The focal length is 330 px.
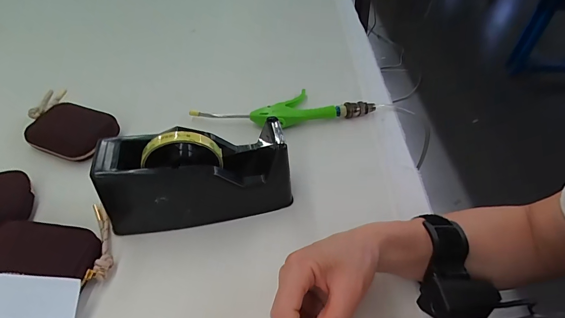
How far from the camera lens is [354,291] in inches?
9.96

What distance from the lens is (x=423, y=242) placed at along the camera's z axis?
12.01 inches

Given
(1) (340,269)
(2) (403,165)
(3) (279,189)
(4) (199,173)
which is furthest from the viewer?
(2) (403,165)

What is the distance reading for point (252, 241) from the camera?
37.7cm

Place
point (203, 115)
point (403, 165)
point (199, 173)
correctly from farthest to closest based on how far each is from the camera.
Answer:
point (203, 115) > point (403, 165) > point (199, 173)

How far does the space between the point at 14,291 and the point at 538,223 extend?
0.498 m

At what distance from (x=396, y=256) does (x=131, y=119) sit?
20.88 inches

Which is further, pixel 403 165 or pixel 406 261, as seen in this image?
pixel 403 165

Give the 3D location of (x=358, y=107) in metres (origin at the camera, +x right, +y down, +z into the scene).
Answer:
(0.115, -0.079, 0.503)

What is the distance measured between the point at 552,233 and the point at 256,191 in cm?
29.5

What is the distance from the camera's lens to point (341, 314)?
242 mm

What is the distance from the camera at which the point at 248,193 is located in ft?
1.191

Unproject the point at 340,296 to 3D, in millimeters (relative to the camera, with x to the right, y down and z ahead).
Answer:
(44, 103, 249)

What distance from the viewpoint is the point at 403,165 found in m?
0.441

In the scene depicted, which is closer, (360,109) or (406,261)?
(406,261)

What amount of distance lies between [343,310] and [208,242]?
0.182 m

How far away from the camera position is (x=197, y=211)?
1.181ft

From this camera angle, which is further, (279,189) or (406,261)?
(279,189)

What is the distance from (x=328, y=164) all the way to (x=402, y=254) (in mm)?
181

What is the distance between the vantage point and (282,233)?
1.257 feet

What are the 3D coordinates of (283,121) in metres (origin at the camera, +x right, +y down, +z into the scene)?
(0.001, -0.054, 0.471)

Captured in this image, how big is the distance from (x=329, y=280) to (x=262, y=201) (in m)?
0.139

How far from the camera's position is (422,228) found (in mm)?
311
